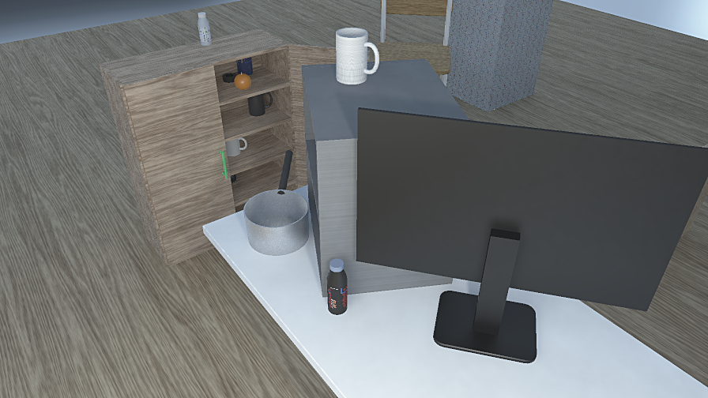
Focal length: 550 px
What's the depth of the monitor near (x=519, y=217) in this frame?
1.0 meters.

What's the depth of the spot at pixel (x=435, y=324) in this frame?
1.2 meters.

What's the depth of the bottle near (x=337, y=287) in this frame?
1.2 meters.

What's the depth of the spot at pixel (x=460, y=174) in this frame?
1.0 meters.

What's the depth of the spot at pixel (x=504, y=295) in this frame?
1.1 meters.

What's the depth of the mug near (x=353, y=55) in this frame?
1.2 meters.

